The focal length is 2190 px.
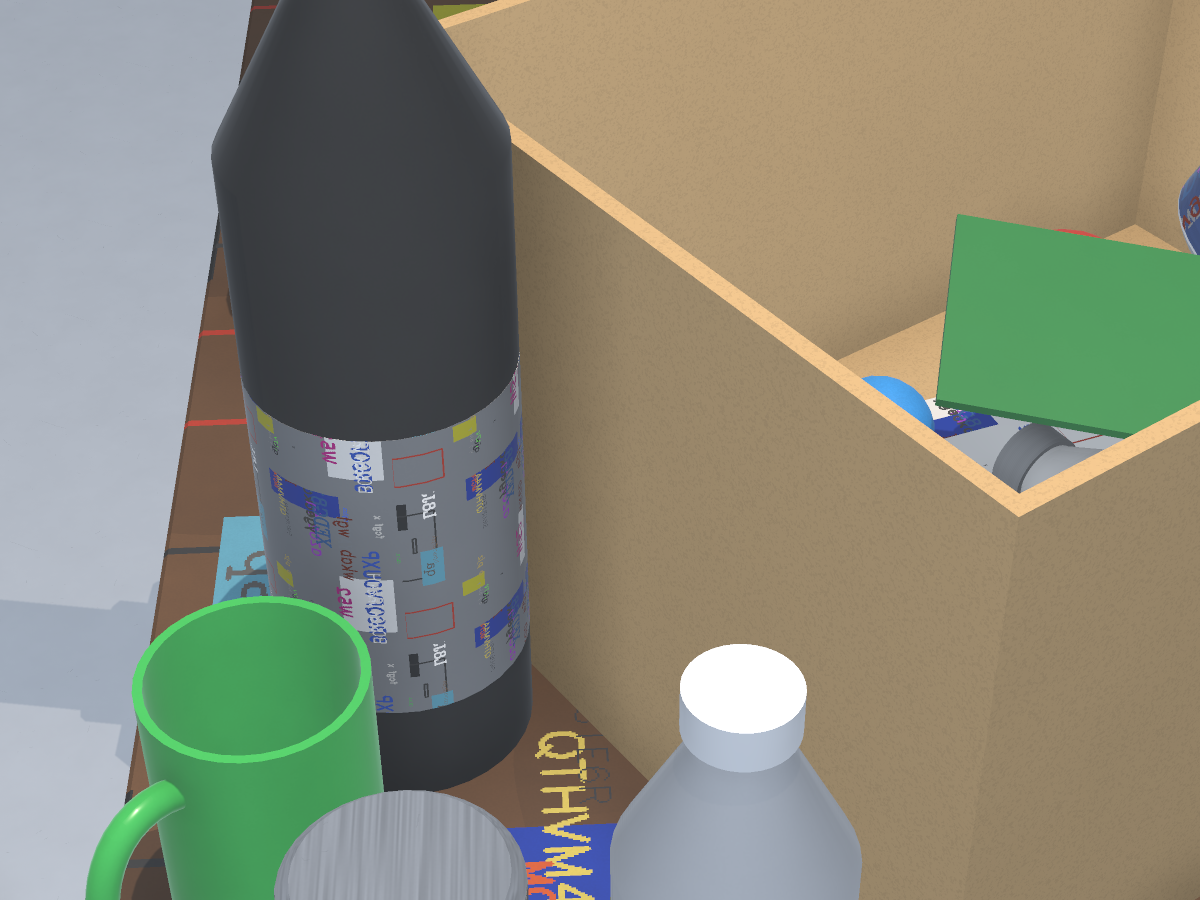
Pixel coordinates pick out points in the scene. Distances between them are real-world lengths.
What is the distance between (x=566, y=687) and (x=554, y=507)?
8.1 centimetres

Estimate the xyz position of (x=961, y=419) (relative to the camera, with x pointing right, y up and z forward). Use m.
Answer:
(0.144, 0.012, 0.875)

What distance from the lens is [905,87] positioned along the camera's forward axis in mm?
881

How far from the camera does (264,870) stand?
2.127 feet

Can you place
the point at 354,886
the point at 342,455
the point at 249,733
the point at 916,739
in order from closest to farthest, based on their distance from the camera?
1. the point at 354,886
2. the point at 916,739
3. the point at 342,455
4. the point at 249,733

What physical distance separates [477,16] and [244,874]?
291mm

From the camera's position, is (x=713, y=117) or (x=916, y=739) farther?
(x=713, y=117)

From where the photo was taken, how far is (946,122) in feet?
2.977

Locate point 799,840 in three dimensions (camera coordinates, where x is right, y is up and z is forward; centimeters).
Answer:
(4.8, -9.4, 52.9)

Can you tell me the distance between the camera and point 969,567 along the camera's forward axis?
0.553 metres

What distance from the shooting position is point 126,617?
2038 mm

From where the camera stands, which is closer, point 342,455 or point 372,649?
point 342,455

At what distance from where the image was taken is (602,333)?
66.6 cm

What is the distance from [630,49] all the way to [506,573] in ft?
0.648

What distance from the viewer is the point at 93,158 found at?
2.686 m

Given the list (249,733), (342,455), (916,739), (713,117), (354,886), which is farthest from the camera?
(713,117)

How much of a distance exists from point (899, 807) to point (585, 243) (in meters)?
0.189

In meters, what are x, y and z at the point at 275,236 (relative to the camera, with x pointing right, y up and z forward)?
(-0.092, 0.060, 0.620)

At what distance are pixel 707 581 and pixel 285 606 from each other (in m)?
0.130

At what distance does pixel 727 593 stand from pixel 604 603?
8.2 cm

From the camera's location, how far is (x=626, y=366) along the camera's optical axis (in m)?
0.661

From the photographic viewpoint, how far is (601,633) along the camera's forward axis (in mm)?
746

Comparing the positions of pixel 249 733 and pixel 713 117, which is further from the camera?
pixel 713 117
